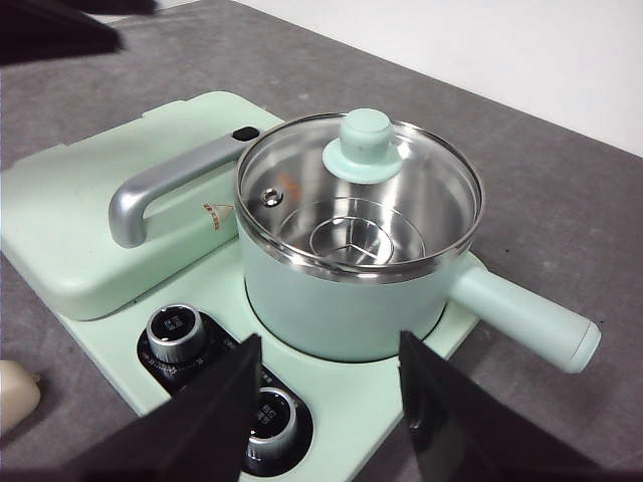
For the fingers to line up with the steamer near 362,231, the hand should shift 0.9 inches right.
The steamer near 362,231 appears at a camera distance of 12.3 inches.
